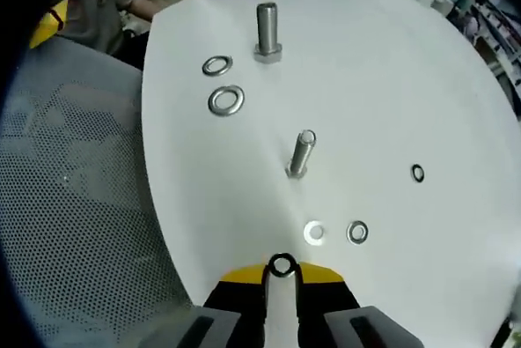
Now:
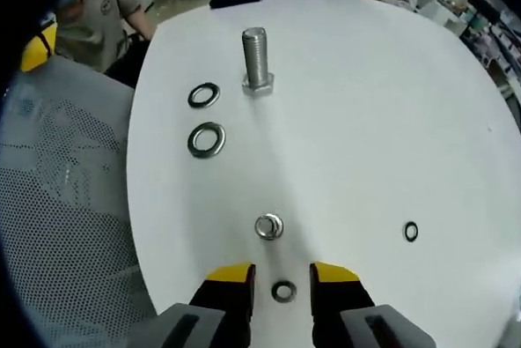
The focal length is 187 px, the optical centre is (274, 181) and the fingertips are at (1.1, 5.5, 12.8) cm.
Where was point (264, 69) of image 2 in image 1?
[274, 38]
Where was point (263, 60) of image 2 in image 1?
[274, 30]
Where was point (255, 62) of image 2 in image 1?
[268, 32]
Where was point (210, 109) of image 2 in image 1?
[225, 76]
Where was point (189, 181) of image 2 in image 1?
[212, 137]
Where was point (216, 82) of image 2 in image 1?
[226, 54]
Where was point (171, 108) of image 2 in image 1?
[185, 79]
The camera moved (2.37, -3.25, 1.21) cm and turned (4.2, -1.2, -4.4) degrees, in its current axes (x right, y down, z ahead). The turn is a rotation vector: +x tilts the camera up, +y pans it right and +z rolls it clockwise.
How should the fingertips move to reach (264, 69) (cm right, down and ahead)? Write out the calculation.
Same point in image 1: (274, 38)
Lens distortion: too large to triangulate
Depth by eye ≈ 14.7 cm
Right of the camera ≈ -0.9 cm
Down from the camera ≈ -10.2 cm
From the fingertips = (right, down, depth) - fingertips = (-0.9, -10.2, 14.7) - (1.1, 5.5, 12.8) = (-2.0, -15.7, 1.9) cm
Would the fingertips close on that exact spot? no
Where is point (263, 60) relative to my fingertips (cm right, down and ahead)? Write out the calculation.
Same point in image 1: (274, 30)
Lens distortion: too large to triangulate
Depth by eye ≈ 13.6 cm
Right of the camera ≈ -0.9 cm
Down from the camera ≈ -10.5 cm
From the fingertips = (right, down, depth) - fingertips = (-0.9, -10.5, 13.6) - (1.1, 5.5, 12.8) = (-2.0, -16.0, 0.8) cm
Would the fingertips close on that exact spot? no
